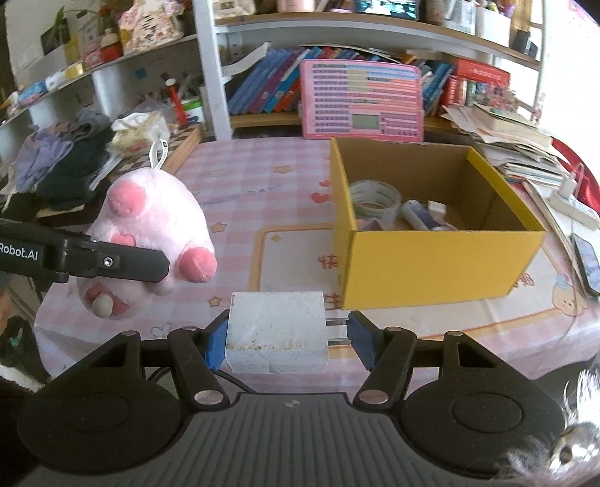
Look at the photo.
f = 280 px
Of the open yellow cardboard box located at (438, 258) and the pink checked tablecloth located at (262, 180), the one nearer the lens is the open yellow cardboard box.
The white plug adapter located at (275, 331) has a depth from the camera of 5 in.
The picture puts the pink toy keyboard located at (362, 101) at a depth of 24 in.
From the lens, the chessboard box located at (176, 146) is about 23 in away.
The z-distance from the camera to the tape roll located at (375, 196) is 17 in.
The small tube located at (420, 217) has a depth from the camera of 15 in.
A string stretched from the white plug adapter located at (275, 331) to the chessboard box located at (176, 146) would measure 24 in.
